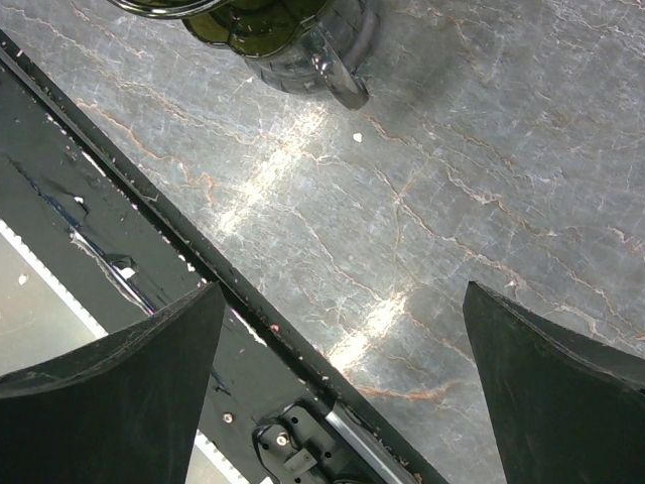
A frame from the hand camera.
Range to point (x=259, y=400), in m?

That's 0.383 m.

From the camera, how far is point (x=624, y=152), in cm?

27.8 cm from the camera.

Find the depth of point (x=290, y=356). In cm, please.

Around 37.7 cm.

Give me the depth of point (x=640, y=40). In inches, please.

That's 10.5 in.

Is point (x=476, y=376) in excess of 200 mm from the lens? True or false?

True

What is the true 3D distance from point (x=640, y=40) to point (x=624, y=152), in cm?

About 7.1 cm.

